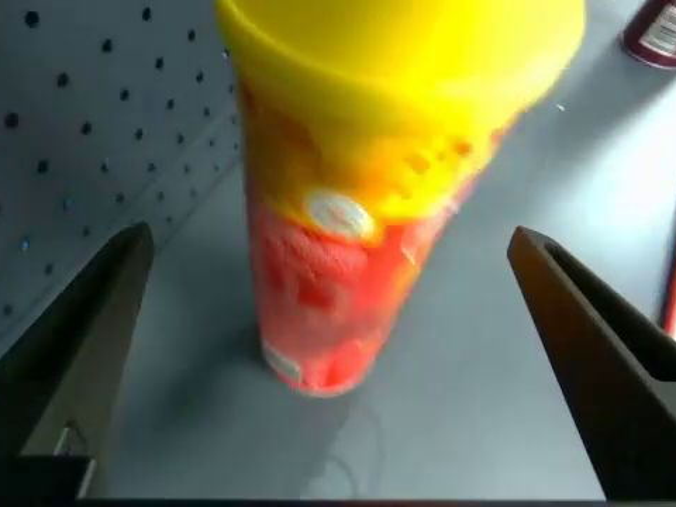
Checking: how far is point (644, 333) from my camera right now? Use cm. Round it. 9
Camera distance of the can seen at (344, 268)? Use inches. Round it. 5
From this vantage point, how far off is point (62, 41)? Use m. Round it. 0.17
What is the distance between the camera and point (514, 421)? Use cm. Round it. 25
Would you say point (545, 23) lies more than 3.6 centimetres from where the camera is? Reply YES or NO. YES.
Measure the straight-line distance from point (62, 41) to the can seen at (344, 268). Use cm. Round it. 14
